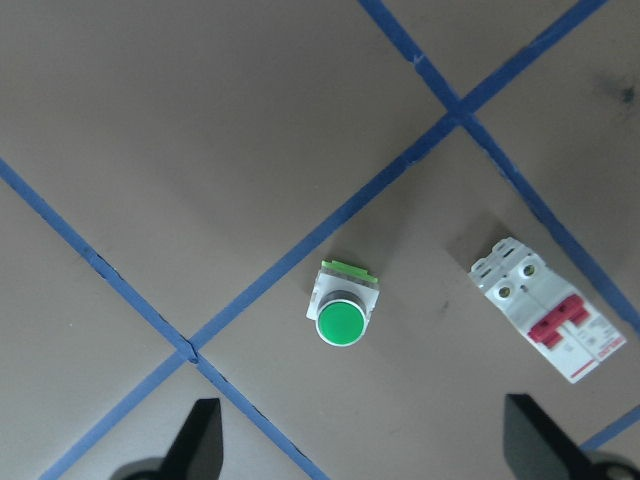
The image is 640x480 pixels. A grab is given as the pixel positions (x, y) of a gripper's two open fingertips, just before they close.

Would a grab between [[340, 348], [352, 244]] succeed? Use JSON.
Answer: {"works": true}

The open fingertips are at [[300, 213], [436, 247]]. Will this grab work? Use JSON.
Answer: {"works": false, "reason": "misses"}

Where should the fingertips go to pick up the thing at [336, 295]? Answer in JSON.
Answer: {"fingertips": [[294, 301], [395, 299]]}

